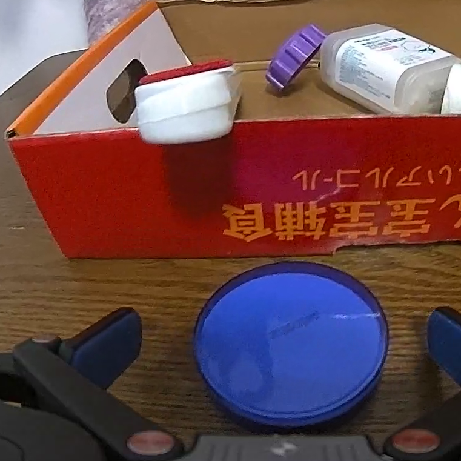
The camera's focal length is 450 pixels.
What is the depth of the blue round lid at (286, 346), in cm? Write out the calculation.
Physical size ≈ 6.5 cm
Endpoints: (193, 346), (388, 346)
Apparent size = 388 − 193 = 195 px
Distance = focal length × physical size / apparent size = 450 × 6.5 / 195 = 15.0 cm
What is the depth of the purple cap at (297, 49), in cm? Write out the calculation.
Physical size ≈ 5.4 cm
Endpoints: (269, 85), (317, 26)
Apparent size = √((317 − 269)² + (85 − 26)²) = 76 px
Distance = focal length × physical size / apparent size = 450 × 5.4 / 76 = 32.0 cm
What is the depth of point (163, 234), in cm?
18.6
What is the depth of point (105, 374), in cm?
10.9
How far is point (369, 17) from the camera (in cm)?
33.8
